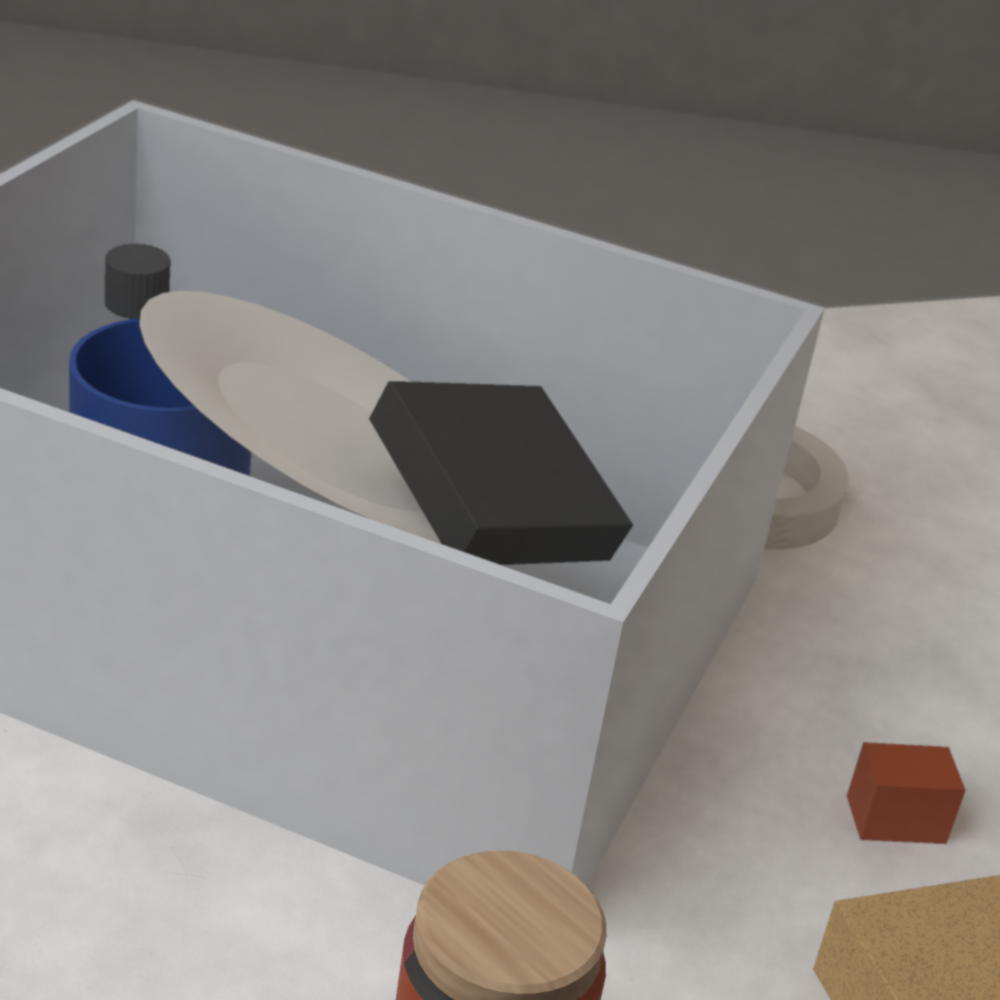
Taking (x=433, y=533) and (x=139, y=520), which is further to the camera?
(x=433, y=533)

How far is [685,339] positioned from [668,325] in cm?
1.1

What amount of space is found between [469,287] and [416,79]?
2.324 m

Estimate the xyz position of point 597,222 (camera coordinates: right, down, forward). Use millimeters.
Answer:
(148, -422, 2855)

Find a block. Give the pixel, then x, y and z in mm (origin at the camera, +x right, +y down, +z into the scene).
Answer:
(905,793), at (184, 133, 853)

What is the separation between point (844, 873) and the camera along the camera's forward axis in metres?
0.848

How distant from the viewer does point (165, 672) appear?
2.653 ft

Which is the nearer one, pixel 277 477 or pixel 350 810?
pixel 350 810

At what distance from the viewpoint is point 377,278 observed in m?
1.024

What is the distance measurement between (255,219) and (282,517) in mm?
341

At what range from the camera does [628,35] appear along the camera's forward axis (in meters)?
3.198

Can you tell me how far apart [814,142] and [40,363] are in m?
2.411

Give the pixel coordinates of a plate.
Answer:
(285, 397)

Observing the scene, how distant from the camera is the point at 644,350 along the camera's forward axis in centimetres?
98.0

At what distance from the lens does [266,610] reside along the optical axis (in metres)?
0.768

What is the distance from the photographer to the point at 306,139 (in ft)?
9.751

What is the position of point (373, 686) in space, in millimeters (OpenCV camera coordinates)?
(-51, 76, 764)

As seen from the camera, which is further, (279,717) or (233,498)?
(279,717)

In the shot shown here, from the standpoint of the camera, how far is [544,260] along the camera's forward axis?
3.207ft
